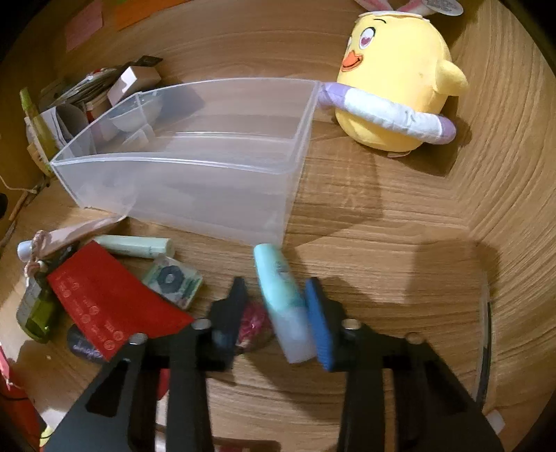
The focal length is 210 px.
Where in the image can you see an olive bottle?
(36, 313)

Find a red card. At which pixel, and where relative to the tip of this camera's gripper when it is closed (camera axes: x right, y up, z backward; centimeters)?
(115, 306), offset (-9.5, -0.8, 3.4)

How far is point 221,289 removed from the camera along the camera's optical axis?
0.427 feet

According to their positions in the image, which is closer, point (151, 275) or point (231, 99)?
point (151, 275)

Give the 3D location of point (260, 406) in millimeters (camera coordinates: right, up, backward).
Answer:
(-8, -94, -86)

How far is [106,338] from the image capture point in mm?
78

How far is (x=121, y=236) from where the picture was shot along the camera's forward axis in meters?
0.143

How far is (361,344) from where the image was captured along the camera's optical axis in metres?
0.064

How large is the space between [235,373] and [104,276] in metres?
0.104

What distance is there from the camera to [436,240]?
14.5cm

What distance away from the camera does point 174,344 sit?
62 millimetres

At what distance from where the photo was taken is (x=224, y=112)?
0.743 ft

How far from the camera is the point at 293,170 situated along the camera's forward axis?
85 mm

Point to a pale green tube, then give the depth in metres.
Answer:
(136,246), 0.137 metres

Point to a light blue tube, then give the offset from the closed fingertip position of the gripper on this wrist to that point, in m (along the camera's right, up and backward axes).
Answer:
(283,298), offset (0.003, 0.003, 0.027)

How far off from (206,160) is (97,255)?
0.378ft

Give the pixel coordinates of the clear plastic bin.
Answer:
[195, 163]

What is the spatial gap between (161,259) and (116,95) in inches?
12.47

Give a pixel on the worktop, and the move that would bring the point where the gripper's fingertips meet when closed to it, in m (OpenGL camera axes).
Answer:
(399, 222), offset (0.103, 0.043, -0.029)

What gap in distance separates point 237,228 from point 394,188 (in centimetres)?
15.4

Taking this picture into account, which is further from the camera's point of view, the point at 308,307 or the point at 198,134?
the point at 198,134

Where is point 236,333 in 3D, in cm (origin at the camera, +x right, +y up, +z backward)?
(-1.5, -4.0, -7.5)

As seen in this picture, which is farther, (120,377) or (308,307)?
(308,307)
